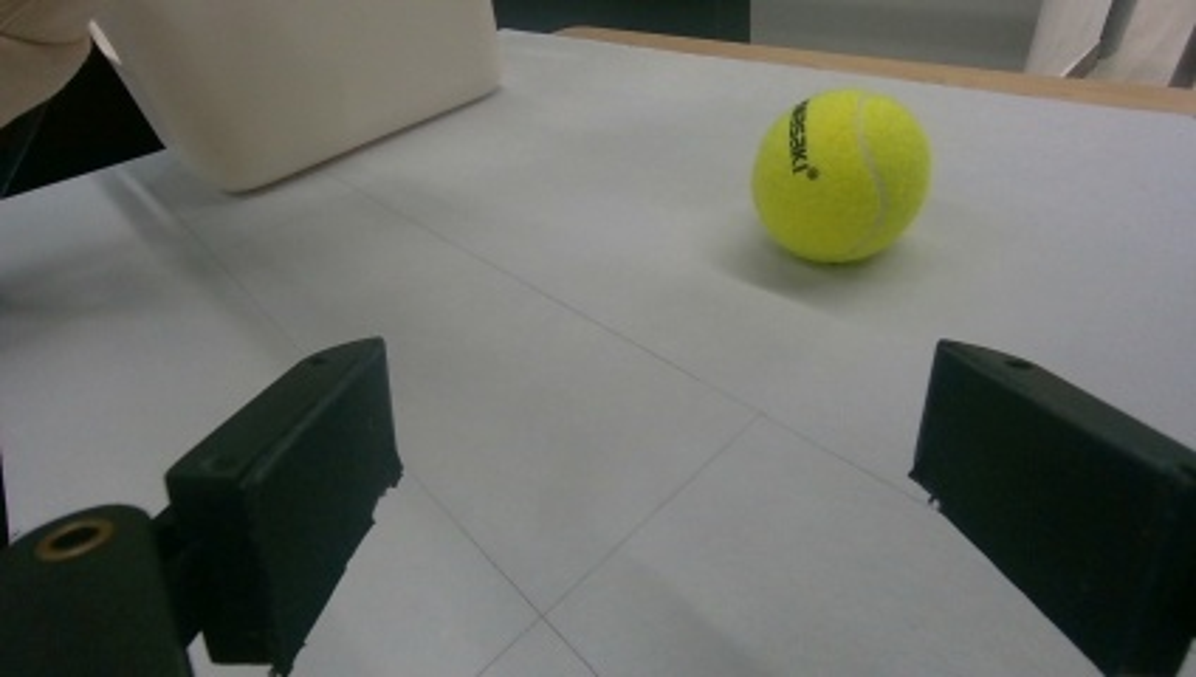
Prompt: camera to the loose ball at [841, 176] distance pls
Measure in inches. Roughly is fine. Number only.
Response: 9

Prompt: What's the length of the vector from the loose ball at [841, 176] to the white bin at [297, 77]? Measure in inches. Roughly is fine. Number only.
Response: 13

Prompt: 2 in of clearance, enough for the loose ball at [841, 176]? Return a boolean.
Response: False

